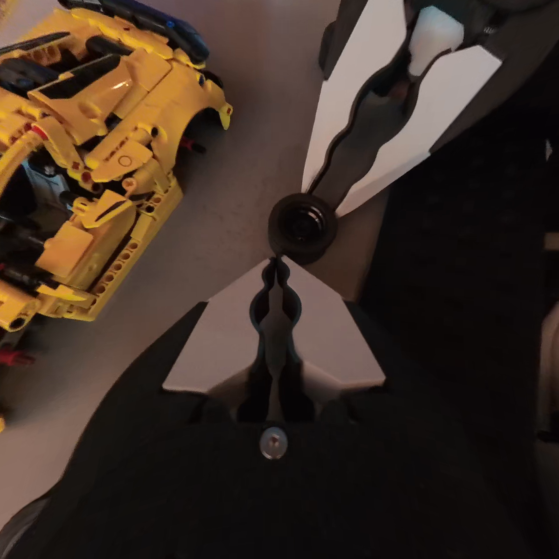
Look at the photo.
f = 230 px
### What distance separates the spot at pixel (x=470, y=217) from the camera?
15.7 cm

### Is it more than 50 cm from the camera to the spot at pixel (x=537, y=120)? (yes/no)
No

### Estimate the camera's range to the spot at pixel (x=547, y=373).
16.3 cm

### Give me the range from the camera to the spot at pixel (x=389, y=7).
10.9 cm

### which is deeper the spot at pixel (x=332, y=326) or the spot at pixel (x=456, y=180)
The spot at pixel (x=456, y=180)

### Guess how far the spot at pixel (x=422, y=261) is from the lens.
14.9 cm

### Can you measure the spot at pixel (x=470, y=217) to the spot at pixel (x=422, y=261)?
4.9 cm

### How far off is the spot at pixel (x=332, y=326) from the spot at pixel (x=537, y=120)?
25.3 cm

